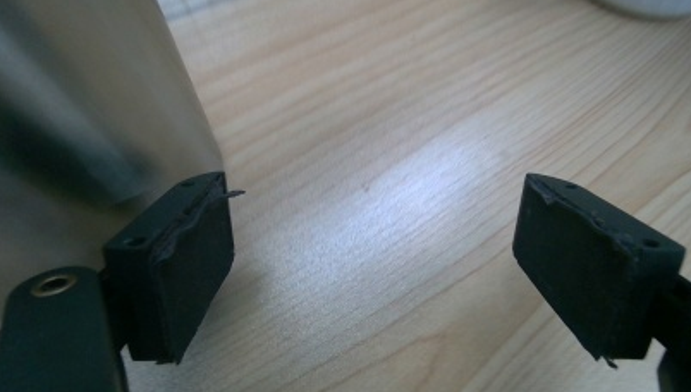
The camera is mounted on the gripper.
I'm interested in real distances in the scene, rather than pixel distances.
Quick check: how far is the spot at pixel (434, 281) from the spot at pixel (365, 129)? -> 6 centimeters
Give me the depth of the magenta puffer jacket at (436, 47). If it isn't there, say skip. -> skip
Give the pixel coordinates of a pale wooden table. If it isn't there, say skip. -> (397, 165)
